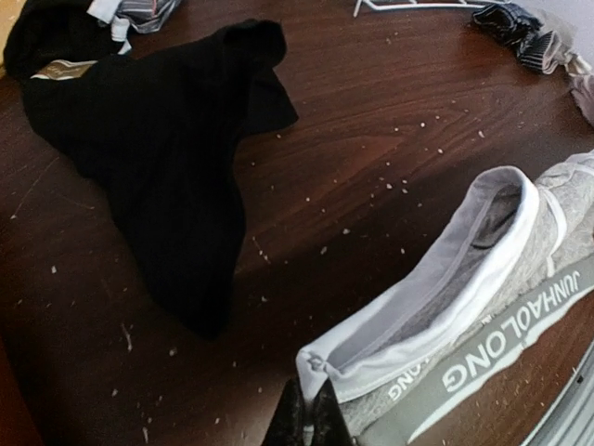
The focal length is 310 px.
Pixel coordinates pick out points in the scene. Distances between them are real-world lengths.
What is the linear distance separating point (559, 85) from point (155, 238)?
1.784 ft

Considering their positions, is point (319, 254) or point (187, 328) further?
point (319, 254)

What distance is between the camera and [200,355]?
154mm

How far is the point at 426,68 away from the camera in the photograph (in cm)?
25.4

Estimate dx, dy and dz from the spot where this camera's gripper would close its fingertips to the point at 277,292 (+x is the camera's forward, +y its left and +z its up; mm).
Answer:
(79, 17, 19)

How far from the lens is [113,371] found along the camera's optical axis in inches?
5.50

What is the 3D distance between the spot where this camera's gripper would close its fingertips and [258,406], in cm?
7.7

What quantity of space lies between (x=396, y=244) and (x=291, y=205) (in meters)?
0.071

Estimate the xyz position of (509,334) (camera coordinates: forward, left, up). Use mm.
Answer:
(179, -142, -71)

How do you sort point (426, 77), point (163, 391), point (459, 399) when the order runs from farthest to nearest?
point (426, 77) → point (459, 399) → point (163, 391)

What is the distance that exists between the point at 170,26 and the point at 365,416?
32.6cm

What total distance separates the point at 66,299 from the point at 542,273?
1.065 feet

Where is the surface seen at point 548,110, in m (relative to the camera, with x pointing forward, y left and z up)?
(0.296, -0.312, 0.157)

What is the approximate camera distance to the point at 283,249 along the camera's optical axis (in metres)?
0.180

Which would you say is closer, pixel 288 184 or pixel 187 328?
pixel 187 328

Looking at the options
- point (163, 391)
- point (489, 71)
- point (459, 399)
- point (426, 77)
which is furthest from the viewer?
point (489, 71)

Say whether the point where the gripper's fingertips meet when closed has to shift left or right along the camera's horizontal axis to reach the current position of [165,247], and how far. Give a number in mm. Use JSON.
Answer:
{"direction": "left", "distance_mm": 70}

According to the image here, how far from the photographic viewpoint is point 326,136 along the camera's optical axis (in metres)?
0.207

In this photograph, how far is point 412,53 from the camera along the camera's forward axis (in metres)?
0.257

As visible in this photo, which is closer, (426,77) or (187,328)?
(187,328)

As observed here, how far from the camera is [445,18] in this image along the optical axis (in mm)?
298

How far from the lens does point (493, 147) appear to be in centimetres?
24.4

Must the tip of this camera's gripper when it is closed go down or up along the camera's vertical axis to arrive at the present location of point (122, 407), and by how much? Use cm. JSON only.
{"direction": "down", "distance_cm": 4.5}

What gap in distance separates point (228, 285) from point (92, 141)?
0.115m

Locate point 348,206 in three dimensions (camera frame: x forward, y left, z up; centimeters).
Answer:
(19.5, -2.7, 1.6)

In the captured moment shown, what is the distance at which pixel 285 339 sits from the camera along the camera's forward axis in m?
0.165

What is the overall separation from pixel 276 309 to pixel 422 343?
82 millimetres
